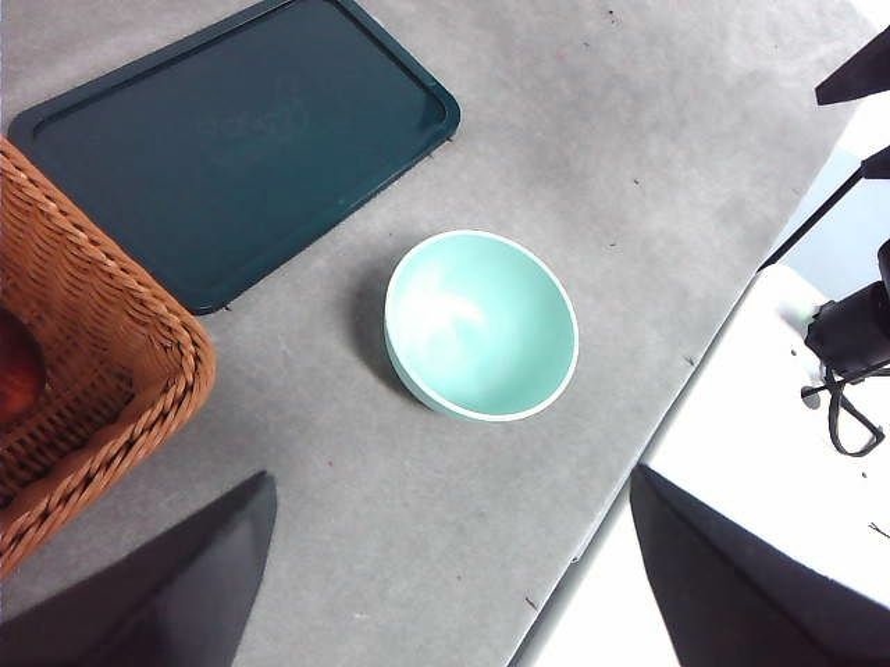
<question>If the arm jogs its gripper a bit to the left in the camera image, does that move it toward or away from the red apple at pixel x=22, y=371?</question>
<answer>toward</answer>
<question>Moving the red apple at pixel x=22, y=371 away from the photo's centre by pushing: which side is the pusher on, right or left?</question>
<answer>right</answer>
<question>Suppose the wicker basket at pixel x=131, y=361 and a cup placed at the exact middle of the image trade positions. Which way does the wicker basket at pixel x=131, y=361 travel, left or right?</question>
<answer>right</answer>
